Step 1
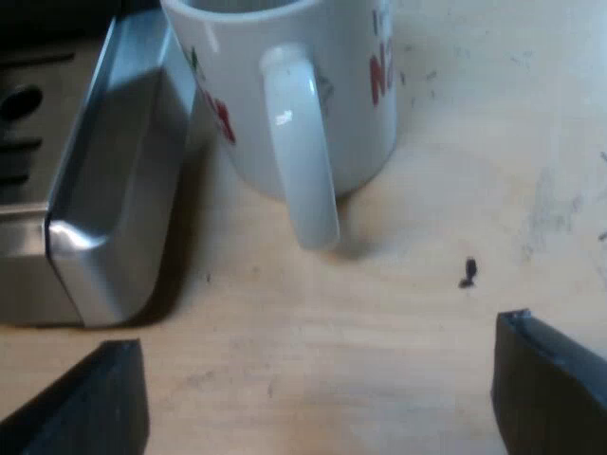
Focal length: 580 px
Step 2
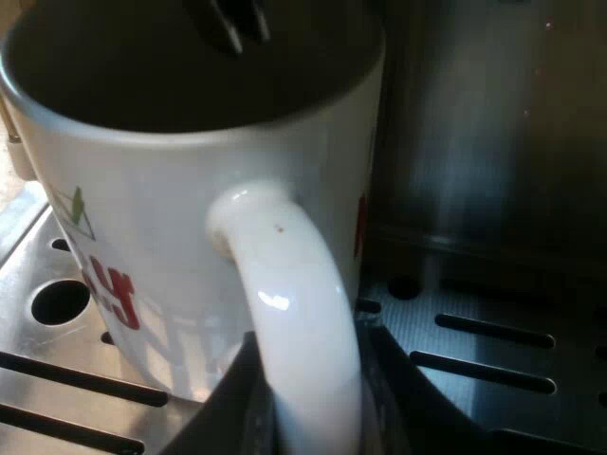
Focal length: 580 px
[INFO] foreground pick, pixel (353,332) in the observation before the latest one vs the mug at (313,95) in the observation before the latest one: The mug at (313,95) in the observation before the latest one.
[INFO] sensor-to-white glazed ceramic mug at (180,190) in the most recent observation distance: 0.106 m.
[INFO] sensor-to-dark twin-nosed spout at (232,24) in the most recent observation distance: 0.112 m.
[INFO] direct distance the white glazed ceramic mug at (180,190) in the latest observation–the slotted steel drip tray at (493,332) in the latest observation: 0.123 m.
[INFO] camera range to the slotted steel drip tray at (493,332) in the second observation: 0.188 m.
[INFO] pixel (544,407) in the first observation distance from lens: 0.092 m.
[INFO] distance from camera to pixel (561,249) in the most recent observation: 0.201 m.
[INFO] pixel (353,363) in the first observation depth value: 0.212 m.
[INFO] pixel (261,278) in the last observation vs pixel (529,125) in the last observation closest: Pixel (261,278) in the last observation.
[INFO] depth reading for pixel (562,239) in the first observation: 0.226 m.
